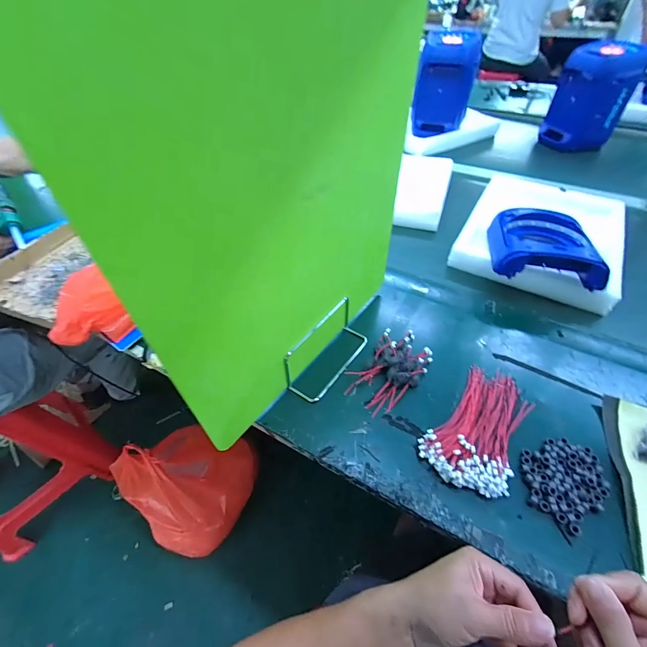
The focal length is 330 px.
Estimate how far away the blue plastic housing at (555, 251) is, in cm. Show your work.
Edges: (488, 247), (607, 265)
Actual span ≈ 23.0 cm
Span in pixels = √((607 - 488)² + (265 - 247)²) = 120 px
Depth = focal length · actual span / span in pixels = 330 · 23.0 / 120 = 63.2 cm
